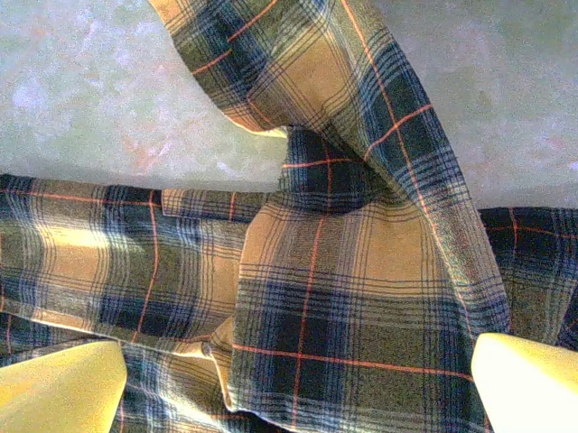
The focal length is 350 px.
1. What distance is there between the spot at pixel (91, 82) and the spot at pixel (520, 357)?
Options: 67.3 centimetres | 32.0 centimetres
32.0 centimetres
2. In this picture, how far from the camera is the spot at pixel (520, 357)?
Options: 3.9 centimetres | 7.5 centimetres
7.5 centimetres
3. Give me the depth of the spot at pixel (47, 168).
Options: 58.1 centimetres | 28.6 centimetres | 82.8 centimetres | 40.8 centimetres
28.6 centimetres
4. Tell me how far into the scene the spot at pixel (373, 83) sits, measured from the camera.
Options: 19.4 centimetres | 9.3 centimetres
19.4 centimetres
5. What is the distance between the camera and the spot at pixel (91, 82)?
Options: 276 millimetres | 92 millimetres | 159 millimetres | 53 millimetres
276 millimetres
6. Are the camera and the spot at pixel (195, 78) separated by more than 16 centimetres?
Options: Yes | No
Yes
